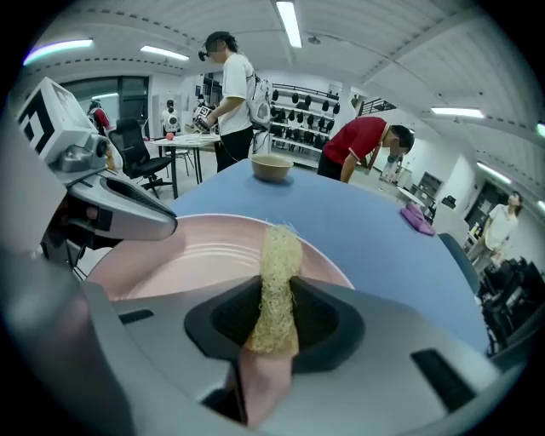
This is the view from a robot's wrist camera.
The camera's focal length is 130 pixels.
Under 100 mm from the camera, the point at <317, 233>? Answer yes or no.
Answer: no
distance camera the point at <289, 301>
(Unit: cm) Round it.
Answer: approximately 9 cm
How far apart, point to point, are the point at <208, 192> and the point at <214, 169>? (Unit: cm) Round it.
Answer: approximately 244 cm
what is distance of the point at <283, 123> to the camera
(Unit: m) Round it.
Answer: approximately 2.92 m
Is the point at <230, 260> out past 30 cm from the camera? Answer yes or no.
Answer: no
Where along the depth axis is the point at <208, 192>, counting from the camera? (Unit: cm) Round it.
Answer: approximately 24 cm
